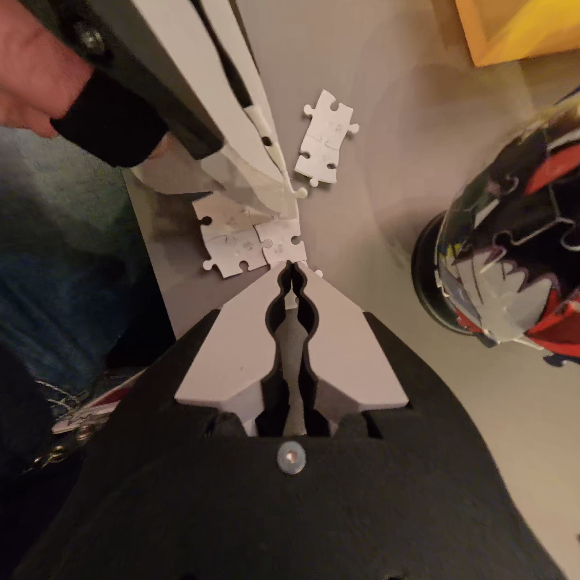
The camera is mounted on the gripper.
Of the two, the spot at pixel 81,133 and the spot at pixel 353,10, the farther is the spot at pixel 353,10.
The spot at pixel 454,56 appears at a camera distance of 18.1 centimetres.
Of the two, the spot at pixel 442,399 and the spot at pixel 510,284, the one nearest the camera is the spot at pixel 442,399.
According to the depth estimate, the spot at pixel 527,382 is 17.7 centimetres from the camera.
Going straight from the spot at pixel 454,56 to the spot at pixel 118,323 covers 36.0 centimetres.
